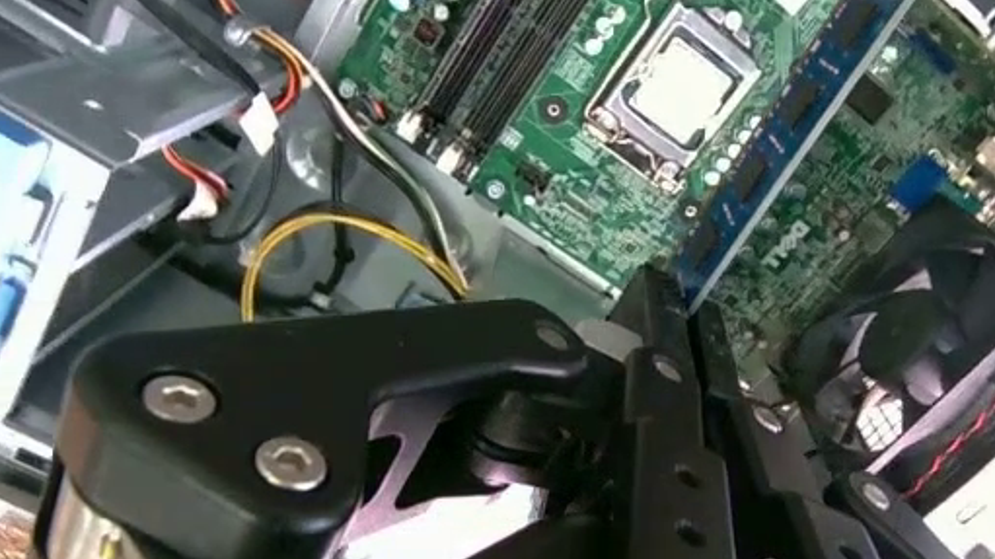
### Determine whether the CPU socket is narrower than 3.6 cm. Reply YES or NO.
NO

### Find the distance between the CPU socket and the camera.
31.7 cm

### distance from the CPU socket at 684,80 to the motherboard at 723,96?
1.8 cm

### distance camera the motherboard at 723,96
32.0 cm

